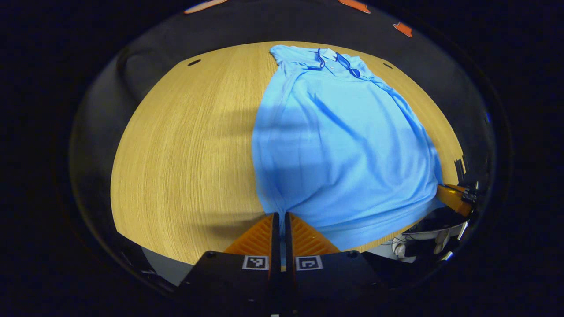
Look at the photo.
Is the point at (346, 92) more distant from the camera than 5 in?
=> yes
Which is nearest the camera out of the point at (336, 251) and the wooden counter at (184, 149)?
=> Should be the point at (336, 251).
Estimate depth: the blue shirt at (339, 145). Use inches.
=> About 6.8 in.
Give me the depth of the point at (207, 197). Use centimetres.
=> Its depth is about 14.6 cm.
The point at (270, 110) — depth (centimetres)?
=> 19.5 cm or so.
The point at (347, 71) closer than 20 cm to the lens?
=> no
